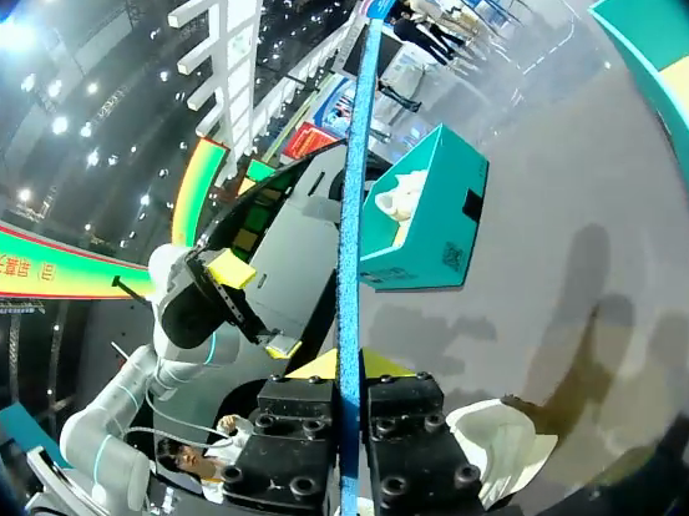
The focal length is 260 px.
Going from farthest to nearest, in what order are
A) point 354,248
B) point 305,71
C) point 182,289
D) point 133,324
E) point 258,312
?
point 305,71 → point 133,324 → point 258,312 → point 182,289 → point 354,248

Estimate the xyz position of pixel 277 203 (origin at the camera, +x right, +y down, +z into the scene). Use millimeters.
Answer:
(-734, -589, 2776)

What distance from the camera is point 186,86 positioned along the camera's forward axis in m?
4.09

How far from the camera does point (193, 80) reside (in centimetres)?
415.7

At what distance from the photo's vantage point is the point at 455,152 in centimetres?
46.2

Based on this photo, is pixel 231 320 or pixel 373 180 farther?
pixel 373 180

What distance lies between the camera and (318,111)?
6.42 meters

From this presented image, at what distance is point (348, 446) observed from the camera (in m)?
0.07

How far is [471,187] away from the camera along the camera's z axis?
463 mm

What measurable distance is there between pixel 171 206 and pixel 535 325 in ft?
23.89

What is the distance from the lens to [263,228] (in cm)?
275.3

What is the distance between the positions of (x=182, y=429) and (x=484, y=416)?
3.05 meters

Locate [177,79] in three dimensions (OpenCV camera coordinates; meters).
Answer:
(-3.512, -3.691, 3.725)

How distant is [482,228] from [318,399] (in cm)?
46.1

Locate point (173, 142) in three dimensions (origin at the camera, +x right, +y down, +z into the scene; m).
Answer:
(-4.039, -2.687, 4.845)

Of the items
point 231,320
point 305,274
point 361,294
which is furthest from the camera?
point 305,274

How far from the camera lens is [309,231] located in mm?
2736

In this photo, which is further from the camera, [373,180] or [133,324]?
[133,324]

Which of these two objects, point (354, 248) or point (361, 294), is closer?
point (354, 248)

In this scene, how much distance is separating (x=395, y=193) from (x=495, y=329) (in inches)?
16.65

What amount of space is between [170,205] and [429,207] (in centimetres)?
706.7

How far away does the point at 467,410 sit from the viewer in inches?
7.01

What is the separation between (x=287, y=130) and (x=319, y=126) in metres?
0.94
